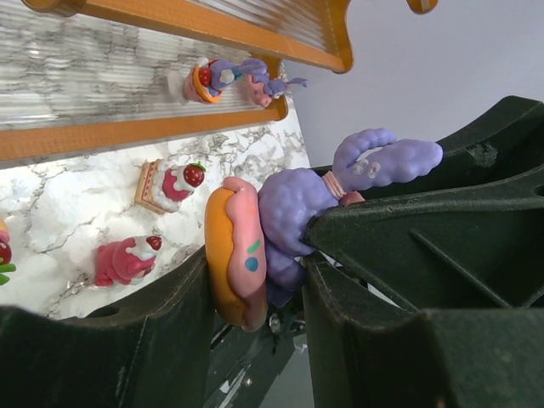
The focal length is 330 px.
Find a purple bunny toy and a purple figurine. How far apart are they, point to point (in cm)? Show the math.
Purple bunny toy: pixel (293, 195), depth ≈ 11.5 cm
Purple figurine: pixel (208, 78), depth ≈ 35.6 cm
Difference in the image plane ≈ 15.5 cm
Depth difference = 35.6 - 11.5 = 24.1 cm
Total distance = sqrt(difference in the image plane^2 + depth difference^2) = sqrt(15.5^2 + 24.1^2) = 28.7 cm
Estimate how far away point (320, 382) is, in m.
0.086
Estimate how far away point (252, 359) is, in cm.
46.6
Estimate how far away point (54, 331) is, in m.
0.041
